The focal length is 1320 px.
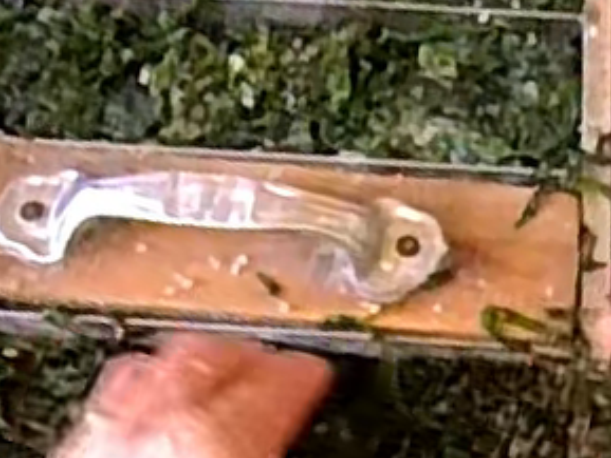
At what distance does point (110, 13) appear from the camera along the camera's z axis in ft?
1.624

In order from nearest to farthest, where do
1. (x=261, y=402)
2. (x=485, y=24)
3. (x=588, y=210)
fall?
1. (x=261, y=402)
2. (x=588, y=210)
3. (x=485, y=24)

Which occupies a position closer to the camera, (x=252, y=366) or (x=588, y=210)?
(x=252, y=366)

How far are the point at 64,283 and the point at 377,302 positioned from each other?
0.101m

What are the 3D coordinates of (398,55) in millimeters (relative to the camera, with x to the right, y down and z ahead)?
(34, -63, 479)

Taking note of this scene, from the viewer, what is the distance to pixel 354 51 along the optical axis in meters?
0.481

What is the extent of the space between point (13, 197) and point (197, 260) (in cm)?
6.5

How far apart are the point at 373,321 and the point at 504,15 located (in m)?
0.132

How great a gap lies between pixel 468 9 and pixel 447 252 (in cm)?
10.6

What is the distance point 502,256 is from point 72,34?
0.592 feet

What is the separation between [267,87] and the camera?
47.7 cm

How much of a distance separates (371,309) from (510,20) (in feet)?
0.420

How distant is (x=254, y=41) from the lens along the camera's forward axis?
19.14 inches

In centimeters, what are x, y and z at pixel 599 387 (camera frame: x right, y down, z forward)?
(9.0, 4.9, 39.9)

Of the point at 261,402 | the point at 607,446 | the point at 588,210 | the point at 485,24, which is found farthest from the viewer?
the point at 485,24

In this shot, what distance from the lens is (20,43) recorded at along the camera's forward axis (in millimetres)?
489

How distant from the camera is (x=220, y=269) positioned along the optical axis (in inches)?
16.89

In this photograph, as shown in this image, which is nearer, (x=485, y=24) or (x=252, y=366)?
(x=252, y=366)

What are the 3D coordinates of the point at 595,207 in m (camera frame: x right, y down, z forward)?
(0.096, -0.007, 0.433)

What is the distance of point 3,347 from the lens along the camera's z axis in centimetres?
44.6

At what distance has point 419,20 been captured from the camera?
483mm

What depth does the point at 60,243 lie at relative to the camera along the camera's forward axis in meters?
0.434
